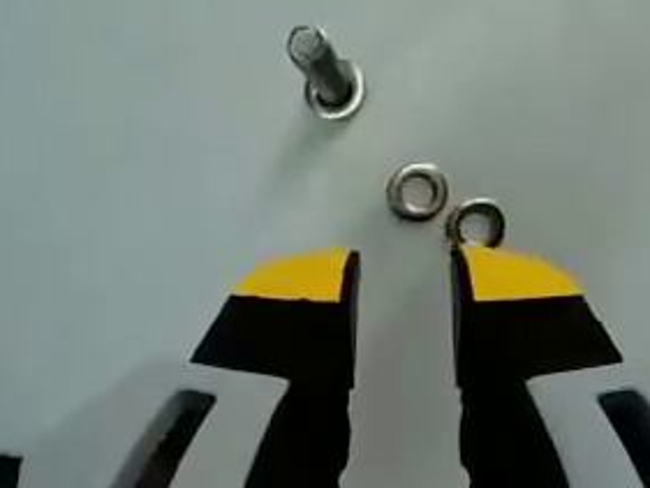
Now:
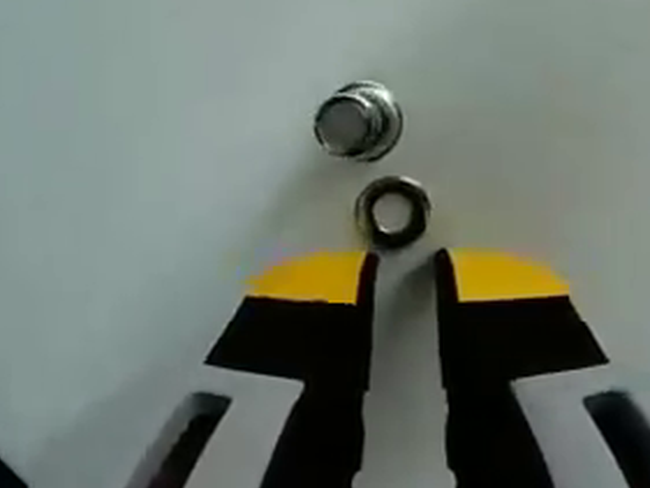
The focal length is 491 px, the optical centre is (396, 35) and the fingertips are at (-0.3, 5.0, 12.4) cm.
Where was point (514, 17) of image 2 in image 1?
[450, 3]
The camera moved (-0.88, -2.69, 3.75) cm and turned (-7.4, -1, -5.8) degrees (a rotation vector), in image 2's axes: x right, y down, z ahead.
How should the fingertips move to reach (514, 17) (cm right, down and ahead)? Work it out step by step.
In image 1: (450, 3)
Lens distortion: small
Corrected for the turn = (450, 3) rotated by (7.4, 1, 5.8) degrees = (466, -55)
Shift in y = -55 - 17 = -72 px
Pixels from centre = -55 - 35 = -90 px
Depth = (focal length × move down - pixels from centre × move ahead) / shift = (491 × (-2.69) - (-90) × 3.75) / (-72) = (-1320.79 - (-337.5)) / (-72) = -983.29 / (-72) = 13.7 cm
Right of the camera = (x - centre x) × depth / focal length = (514 - 396) × 13.7 / 491 = 3.3 cm
Down from the camera = (y - centre y) × depth / focal length = (17 - 35) × 13.7 / 491 = -0.5 cm
Offset = (right, down, depth) - fingertips = (3.3, -0.5, 13.7) - (-0.3, 5.0, 12.4) = (3.6, -5.5, 1.3) cm
Between the fingers? no
